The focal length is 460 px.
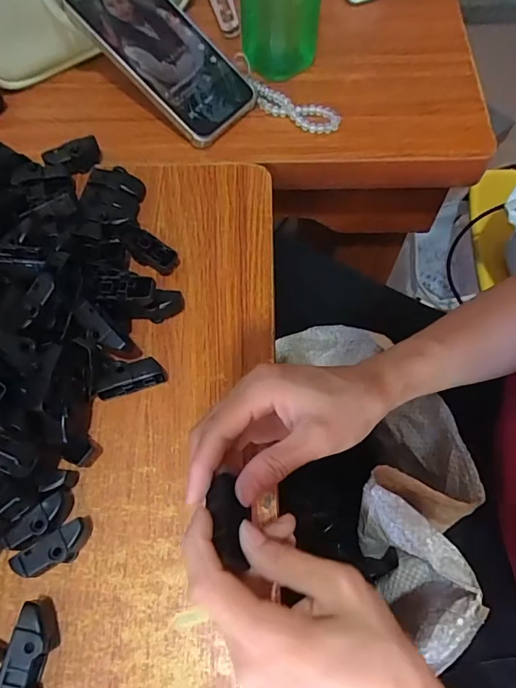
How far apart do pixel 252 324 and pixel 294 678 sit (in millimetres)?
235

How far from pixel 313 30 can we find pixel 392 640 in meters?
0.487

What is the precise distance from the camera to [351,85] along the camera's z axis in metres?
0.471

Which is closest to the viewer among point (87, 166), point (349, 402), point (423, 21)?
point (349, 402)

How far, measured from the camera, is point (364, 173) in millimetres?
435

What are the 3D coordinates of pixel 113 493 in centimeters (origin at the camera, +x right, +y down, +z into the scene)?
(-9.5, 10.0, 28.9)

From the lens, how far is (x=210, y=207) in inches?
15.64

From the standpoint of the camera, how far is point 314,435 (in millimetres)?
240

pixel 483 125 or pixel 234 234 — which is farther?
pixel 483 125

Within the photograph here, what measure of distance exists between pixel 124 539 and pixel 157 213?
0.849 feet

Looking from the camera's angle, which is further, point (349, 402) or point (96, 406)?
point (96, 406)

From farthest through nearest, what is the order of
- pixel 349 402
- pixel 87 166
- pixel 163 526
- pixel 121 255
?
pixel 87 166 > pixel 121 255 > pixel 163 526 > pixel 349 402

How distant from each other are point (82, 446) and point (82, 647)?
0.118 meters

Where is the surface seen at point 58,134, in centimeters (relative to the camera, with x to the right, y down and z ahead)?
(-18.2, -18.6, 44.5)

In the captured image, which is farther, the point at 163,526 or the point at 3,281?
the point at 3,281

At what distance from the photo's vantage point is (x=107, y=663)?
24.2 cm

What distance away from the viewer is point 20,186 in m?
0.388

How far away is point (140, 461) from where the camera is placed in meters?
0.299

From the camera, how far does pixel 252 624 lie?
0.172 m

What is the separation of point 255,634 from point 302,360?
304 millimetres

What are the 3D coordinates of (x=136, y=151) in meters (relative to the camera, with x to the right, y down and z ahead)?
(-0.108, -0.166, 0.431)

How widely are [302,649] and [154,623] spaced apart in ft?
0.408

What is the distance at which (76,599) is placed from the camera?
259mm
